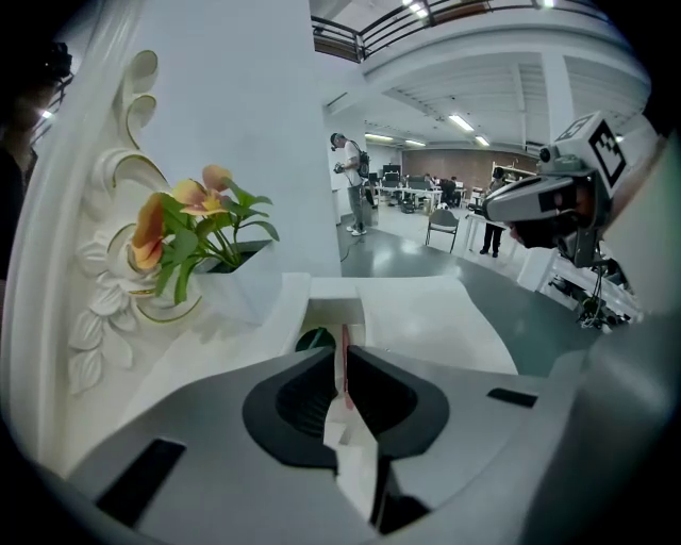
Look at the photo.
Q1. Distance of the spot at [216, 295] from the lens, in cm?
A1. 12.2 centimeters

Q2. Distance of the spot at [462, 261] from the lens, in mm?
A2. 2089 millimeters

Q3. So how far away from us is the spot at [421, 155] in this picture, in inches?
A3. 169.4 inches

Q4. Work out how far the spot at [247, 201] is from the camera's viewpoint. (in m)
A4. 0.127 meters

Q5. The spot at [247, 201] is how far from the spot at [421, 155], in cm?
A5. 625.0 centimeters

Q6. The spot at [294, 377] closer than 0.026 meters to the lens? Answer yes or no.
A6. no

